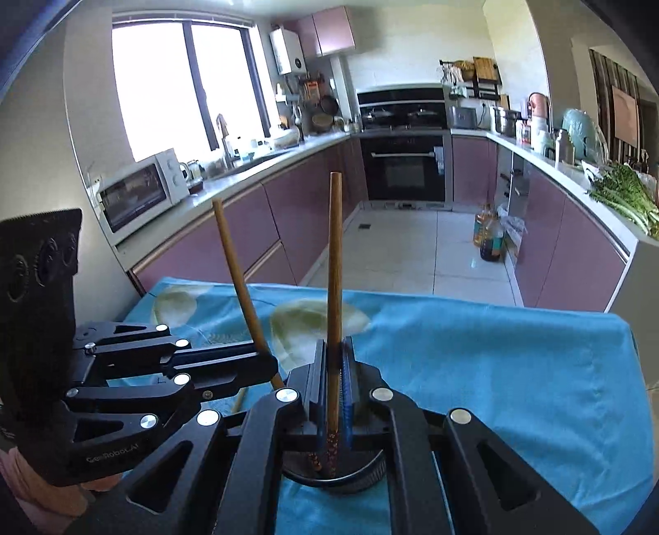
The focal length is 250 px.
Input: Distance of the surface at (x=420, y=276) from the lens (centimetres)? Digits only.
Output: 151.7
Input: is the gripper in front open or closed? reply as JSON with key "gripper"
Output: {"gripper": "closed"}
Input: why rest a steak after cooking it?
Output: So it keeps more of its juices
Input: The surface at (x=409, y=429) or the surface at (x=514, y=126): which one is farther away from the camera?
Output: surface at (x=514, y=126)
Input: Tell me the distance from the viewpoint to the holder at (x=350, y=480). In centimetres, please. Digits only.
Output: 10.6
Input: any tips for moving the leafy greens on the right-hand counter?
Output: Scoop them up loosely from underneath with a light grip so the leaves don't get crushed.
Input: please estimate depth for the surface at (x=473, y=208)
In centimetres, please. Digits only.
Output: 200.4
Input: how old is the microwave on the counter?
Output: Can't tell its age from a photo.
